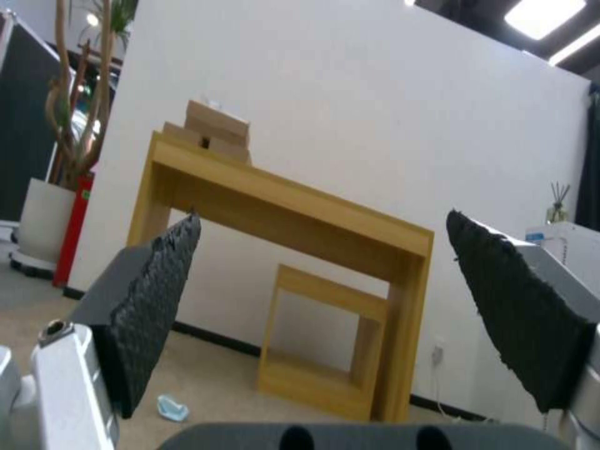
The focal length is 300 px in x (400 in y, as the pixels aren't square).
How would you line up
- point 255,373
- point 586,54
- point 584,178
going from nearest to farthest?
point 255,373 < point 584,178 < point 586,54

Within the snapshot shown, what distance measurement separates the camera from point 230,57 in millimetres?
1972

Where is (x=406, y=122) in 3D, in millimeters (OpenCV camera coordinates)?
(746, -533, 2082)

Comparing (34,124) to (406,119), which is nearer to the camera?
(406,119)

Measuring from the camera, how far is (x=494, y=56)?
2195 millimetres

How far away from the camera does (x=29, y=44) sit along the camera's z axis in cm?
235.9

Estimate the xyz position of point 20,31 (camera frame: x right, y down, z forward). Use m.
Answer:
(-2.096, -1.097, 2.268)

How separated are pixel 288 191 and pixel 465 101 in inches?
62.14

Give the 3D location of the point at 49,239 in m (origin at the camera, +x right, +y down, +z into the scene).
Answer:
(-1.604, 0.069, 1.931)

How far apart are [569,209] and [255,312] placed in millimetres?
2338

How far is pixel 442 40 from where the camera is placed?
7.051ft

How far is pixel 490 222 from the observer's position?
82.43 inches

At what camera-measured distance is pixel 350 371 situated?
180.6 cm

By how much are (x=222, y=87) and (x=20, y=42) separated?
170.0cm

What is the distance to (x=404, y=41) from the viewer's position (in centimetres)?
211.4

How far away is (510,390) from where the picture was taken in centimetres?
169.5

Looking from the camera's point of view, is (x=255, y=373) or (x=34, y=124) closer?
(x=255, y=373)

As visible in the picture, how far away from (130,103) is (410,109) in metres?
1.848

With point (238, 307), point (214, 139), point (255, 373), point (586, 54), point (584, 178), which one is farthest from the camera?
point (586, 54)

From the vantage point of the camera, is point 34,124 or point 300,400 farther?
point 34,124

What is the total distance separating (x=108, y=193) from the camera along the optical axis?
1833 mm

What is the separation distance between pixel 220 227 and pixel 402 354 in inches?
46.91

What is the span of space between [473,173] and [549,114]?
0.742 meters
